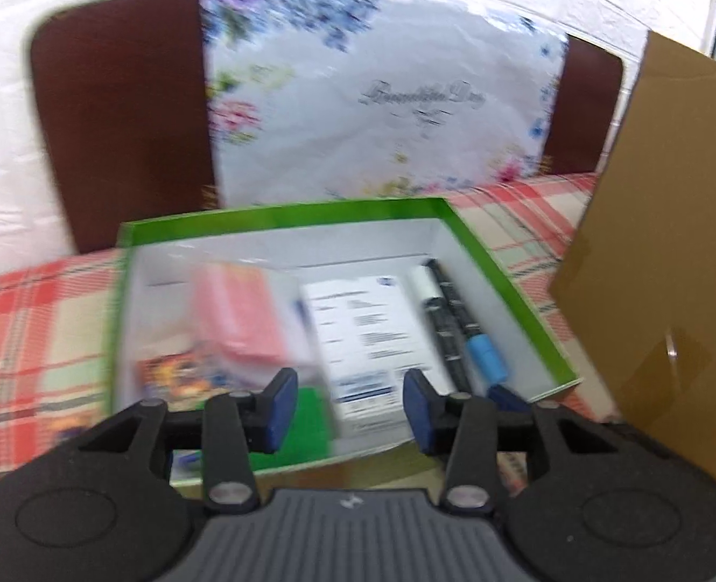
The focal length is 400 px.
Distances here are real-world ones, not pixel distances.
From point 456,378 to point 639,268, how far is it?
162 millimetres

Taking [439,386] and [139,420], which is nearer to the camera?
[139,420]

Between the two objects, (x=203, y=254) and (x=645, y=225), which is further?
(x=203, y=254)

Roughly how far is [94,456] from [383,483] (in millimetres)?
187

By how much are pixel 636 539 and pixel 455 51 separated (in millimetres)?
447

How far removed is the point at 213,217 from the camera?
0.283 meters

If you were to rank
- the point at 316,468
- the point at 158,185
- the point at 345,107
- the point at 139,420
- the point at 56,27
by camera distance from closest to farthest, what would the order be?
the point at 139,420
the point at 316,468
the point at 56,27
the point at 158,185
the point at 345,107

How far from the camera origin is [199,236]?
0.953ft

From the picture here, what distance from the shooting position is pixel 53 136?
256 mm

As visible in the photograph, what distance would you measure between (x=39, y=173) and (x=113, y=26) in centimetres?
15.7

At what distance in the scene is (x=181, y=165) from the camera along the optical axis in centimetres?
33.2

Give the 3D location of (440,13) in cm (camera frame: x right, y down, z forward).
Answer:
(8.6, -28.4, 33.3)

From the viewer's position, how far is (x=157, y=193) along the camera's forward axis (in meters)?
0.337

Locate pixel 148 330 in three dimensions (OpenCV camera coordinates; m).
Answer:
(-0.151, 0.029, 0.262)

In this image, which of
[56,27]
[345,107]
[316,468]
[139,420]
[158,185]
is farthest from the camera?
[345,107]

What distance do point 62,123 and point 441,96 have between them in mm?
385

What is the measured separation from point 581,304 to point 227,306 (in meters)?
0.287

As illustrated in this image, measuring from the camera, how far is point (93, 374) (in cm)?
24.1

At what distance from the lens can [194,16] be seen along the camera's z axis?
25.0cm

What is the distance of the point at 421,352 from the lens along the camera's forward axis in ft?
0.836

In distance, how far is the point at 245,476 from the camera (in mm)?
66

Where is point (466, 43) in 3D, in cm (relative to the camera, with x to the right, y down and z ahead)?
(12.1, -27.0, 36.8)

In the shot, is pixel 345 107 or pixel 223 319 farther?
pixel 345 107
